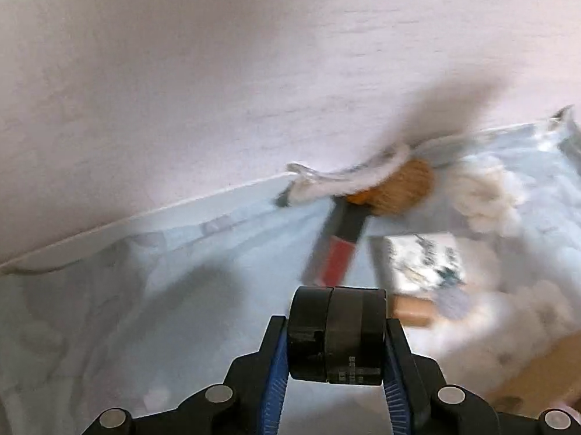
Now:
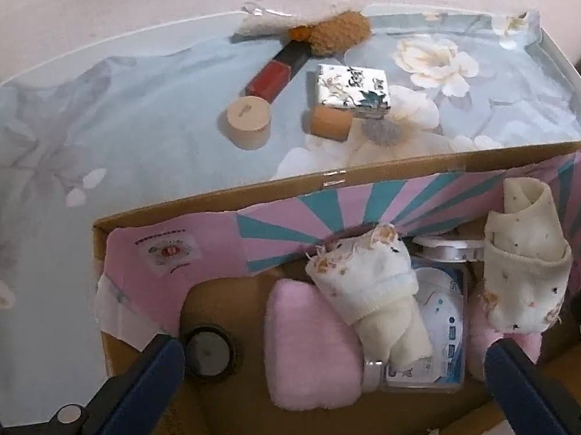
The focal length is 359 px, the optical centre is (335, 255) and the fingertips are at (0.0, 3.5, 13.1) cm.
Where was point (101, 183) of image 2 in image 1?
[167, 403]
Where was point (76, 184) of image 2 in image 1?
[137, 405]
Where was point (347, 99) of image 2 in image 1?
[423, 283]
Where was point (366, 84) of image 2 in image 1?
[439, 259]
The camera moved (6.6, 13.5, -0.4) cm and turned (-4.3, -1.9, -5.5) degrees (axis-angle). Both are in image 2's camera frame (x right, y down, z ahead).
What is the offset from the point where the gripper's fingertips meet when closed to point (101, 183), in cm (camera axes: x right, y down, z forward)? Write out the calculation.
In image 1: (167, 403)
Lens distortion: too large to triangulate
Depth by eye ~ 23.3 cm
Right of the camera ~ -18.3 cm
Down from the camera ~ -5.6 cm
Offset = (right, down, depth) - fingertips = (-18.3, -5.6, 23.3) - (0.0, 3.5, 13.1) = (-18.3, -9.1, 10.2) cm
Is that point where the fingertips would close? no
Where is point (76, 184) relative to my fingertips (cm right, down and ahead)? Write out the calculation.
In image 1: (137, 405)
Lens distortion: too large to triangulate
Depth by eye ~ 22.8 cm
Right of the camera ~ -20.6 cm
Down from the camera ~ -5.6 cm
Offset = (right, down, depth) - fingertips = (-20.6, -5.6, 22.8) - (0.0, 3.5, 13.1) = (-20.6, -9.1, 9.7) cm
Is that point where the fingertips would close? no
